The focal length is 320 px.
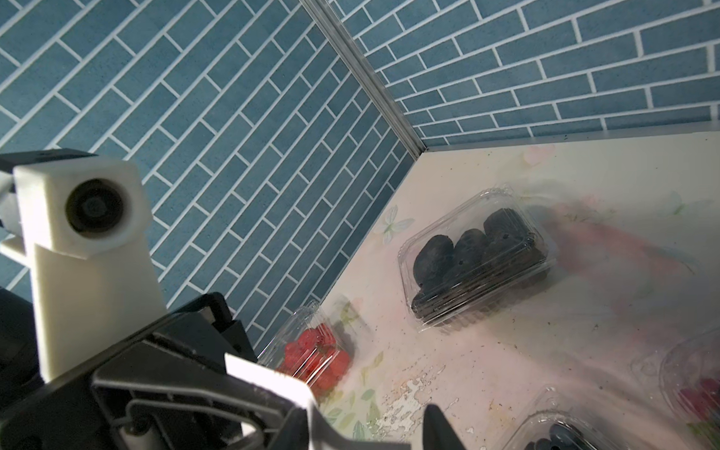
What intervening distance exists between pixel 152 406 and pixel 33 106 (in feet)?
1.962

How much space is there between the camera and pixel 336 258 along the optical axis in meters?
0.809

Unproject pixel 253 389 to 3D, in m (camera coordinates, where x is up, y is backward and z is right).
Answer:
(-0.052, -0.105, -0.036)

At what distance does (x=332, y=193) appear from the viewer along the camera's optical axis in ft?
2.563

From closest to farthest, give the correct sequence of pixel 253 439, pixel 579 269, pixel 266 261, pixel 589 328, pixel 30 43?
pixel 253 439, pixel 589 328, pixel 579 269, pixel 30 43, pixel 266 261

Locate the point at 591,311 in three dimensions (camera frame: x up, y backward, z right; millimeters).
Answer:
(-96, -377, 274)

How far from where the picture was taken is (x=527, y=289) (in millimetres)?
441

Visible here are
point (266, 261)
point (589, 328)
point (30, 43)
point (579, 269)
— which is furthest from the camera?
point (266, 261)

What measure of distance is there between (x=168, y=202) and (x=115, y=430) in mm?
558

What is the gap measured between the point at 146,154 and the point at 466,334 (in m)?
0.605

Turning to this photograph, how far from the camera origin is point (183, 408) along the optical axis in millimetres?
111

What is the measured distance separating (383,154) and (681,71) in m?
0.553

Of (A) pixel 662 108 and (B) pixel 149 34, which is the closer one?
(A) pixel 662 108

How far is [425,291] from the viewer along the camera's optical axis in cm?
45.1

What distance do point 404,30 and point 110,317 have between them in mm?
660

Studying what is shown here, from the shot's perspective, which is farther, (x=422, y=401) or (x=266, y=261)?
(x=266, y=261)

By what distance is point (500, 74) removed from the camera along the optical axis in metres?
0.582

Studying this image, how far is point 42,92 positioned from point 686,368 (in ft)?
2.850

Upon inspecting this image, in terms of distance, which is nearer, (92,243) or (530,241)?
(92,243)

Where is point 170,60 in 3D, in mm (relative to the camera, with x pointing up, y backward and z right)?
(270, -567, -335)

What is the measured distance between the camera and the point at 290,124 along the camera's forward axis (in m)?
0.703

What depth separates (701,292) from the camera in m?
0.326

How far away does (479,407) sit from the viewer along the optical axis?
38.8cm
